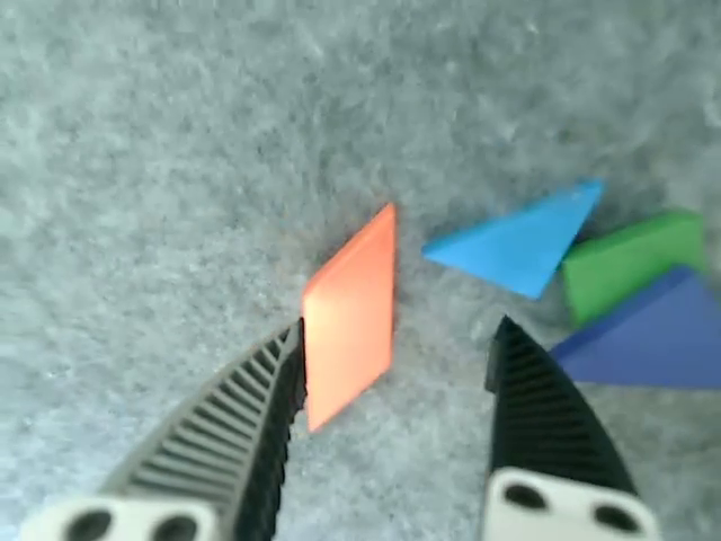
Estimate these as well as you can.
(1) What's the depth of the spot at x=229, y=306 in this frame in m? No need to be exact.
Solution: 0.15 m
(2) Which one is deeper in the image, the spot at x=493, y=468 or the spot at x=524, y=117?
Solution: the spot at x=524, y=117
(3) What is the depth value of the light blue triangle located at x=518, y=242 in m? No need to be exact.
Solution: 0.13 m
